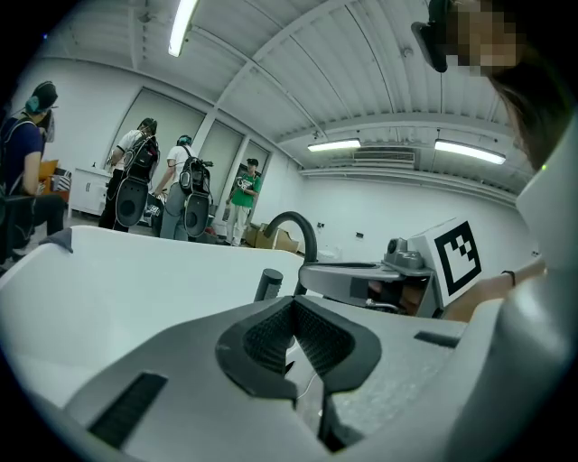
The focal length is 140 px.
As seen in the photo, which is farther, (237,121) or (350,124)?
(237,121)

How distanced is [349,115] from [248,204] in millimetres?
2475

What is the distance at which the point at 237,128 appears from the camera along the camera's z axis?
2.692m

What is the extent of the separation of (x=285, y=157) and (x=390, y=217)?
326.9cm

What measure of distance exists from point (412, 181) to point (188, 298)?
13.083 ft

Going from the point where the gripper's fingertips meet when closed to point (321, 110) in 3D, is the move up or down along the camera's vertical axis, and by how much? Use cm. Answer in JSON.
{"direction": "up", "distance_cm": 222.5}

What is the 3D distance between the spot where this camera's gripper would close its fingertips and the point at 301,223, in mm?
197

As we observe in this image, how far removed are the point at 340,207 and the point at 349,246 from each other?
109.5 centimetres

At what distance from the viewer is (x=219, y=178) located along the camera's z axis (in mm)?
2880

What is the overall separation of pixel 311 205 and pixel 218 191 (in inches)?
105.85

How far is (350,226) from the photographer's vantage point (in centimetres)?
337.7

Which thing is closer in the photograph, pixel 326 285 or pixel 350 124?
pixel 326 285

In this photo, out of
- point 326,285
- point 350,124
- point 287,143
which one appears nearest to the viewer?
point 326,285

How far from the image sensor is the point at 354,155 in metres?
2.706

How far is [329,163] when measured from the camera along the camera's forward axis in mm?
3746

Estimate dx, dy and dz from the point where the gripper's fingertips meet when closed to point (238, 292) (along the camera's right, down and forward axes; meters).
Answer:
(-0.230, 0.216, 0.429)

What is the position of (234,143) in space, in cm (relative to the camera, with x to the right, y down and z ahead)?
(-135.9, -211.3, 285.1)

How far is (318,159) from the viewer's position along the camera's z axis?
3.763 metres

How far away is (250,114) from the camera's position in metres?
2.454

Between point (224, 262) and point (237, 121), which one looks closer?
point (224, 262)

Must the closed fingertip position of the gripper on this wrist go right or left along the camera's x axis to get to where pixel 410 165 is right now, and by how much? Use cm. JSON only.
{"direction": "right", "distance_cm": 240.3}

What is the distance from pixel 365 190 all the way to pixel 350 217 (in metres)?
0.790

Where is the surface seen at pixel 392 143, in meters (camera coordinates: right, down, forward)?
(1.939, -1.655, 1.976)

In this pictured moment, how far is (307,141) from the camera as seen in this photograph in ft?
9.802

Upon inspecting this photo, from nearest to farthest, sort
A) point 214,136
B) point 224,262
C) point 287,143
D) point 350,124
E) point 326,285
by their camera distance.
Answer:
point 326,285, point 224,262, point 350,124, point 214,136, point 287,143

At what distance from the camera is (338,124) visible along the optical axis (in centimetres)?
206.8

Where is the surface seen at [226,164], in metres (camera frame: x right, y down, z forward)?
(-1.526, -1.575, 2.889)
